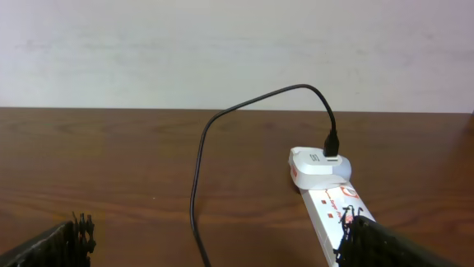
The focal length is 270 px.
tool tip to the white adapter near <321, 173> along axis	8.3 inches
the white adapter near <321, 173> L-R distance from jaws	5.4 inches right
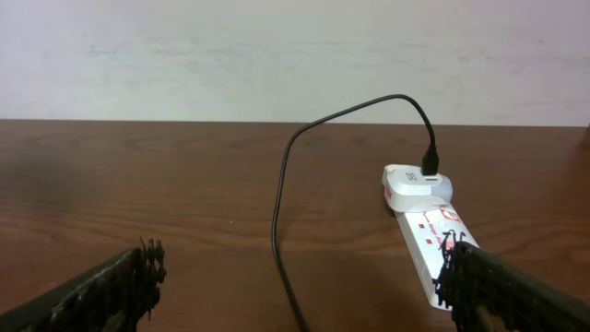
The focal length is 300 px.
tool tip to the white adapter near <418, 194> along axis	8.3 inches
the white adapter near <418, 194> L-R distance from jaws	5.4 inches right
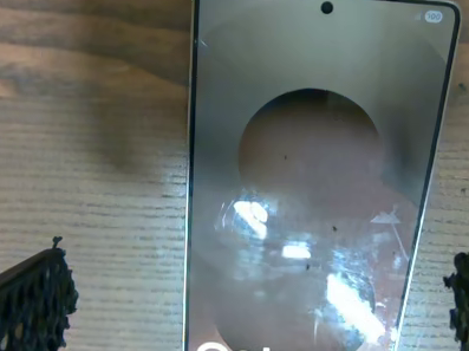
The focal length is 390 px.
tool tip to the phone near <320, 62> along axis	1.9 inches
the phone L-R distance from jaws	0.6 inches right
